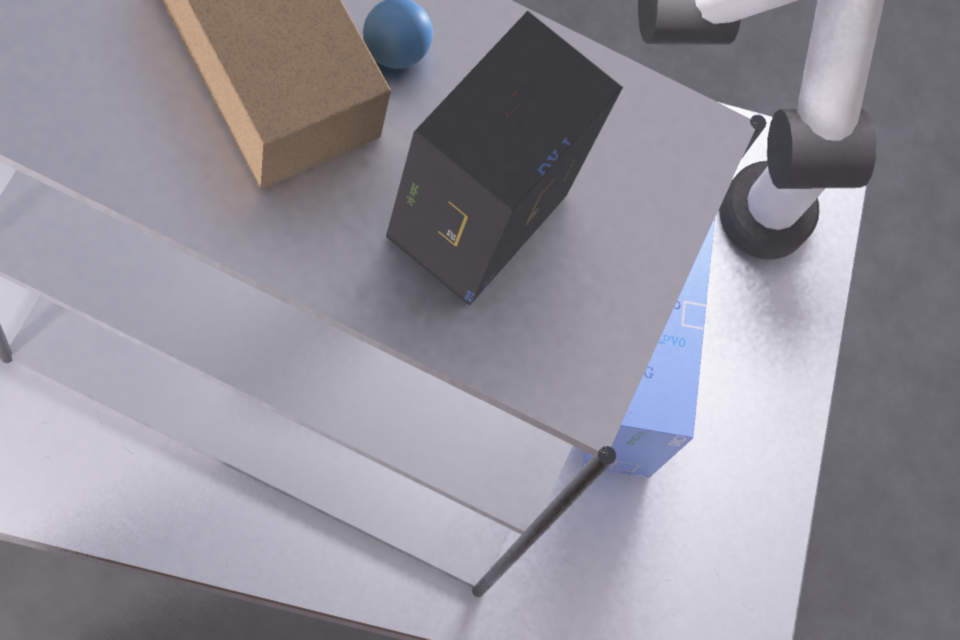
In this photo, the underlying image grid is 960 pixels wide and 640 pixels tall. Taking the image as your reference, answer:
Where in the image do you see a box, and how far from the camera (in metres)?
[499,156], 0.890 metres

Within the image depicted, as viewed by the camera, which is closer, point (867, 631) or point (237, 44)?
point (237, 44)

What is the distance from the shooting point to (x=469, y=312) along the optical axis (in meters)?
1.030

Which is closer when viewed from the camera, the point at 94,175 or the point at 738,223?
the point at 94,175

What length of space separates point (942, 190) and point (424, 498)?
4.032 ft

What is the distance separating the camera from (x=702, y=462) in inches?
62.36

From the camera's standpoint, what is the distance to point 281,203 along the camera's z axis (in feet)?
3.391

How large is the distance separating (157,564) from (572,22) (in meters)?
1.234

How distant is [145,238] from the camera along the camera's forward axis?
128.6cm

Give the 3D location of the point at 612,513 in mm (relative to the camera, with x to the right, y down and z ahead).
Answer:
(120, 175, 1557)

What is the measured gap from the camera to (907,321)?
2397mm

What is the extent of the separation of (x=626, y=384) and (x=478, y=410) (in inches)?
10.61

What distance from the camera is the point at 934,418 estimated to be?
92.87 inches

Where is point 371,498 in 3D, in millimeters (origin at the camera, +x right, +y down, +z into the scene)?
(-95, 157, 1516)

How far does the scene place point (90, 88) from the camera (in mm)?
1038

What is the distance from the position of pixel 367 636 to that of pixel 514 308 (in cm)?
120.6

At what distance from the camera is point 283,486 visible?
59.38 inches

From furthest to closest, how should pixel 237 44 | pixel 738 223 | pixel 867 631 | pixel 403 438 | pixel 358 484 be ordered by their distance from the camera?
pixel 867 631, pixel 738 223, pixel 358 484, pixel 403 438, pixel 237 44
